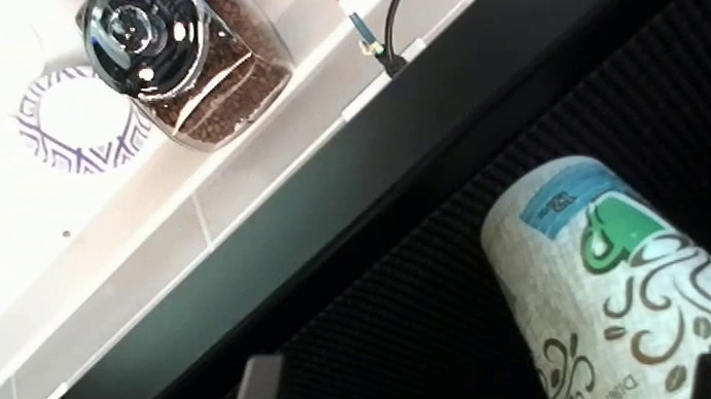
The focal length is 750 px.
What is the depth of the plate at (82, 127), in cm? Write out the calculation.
Physical size ≈ 15.4 cm
Edge pixels: (30, 86), (129, 165)
Size in the image = √((129 - 30)² + (165 - 86)²) = 127 px
Distance from the camera = focal length × physical size / size in the image = 750 × 15.4 / 127 = 90.9 cm
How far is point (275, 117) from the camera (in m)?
0.912
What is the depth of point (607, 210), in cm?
26.9
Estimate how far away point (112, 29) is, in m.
0.726
